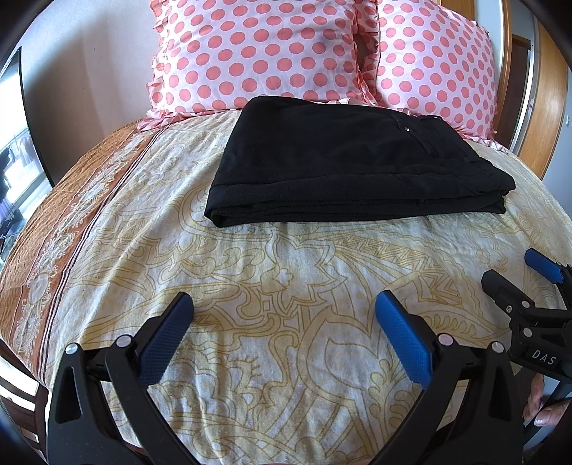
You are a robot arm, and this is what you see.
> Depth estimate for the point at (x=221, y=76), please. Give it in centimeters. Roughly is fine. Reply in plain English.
The camera is 32 centimeters from the point at (x=221, y=76).
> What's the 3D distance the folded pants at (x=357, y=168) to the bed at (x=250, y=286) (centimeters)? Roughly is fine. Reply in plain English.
Looks like 13 centimeters.
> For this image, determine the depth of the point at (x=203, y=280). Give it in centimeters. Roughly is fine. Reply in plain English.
Estimated at 13 centimeters.
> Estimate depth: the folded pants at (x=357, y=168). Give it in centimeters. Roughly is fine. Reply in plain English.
17 centimeters or so.
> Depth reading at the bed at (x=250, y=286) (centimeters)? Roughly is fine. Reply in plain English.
Depth: 12 centimeters.
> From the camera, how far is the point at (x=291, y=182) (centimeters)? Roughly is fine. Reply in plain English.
I'd say 15 centimeters.
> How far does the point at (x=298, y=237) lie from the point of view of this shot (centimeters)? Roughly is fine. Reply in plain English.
It's 15 centimeters away.
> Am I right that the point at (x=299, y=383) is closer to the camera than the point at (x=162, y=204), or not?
Yes
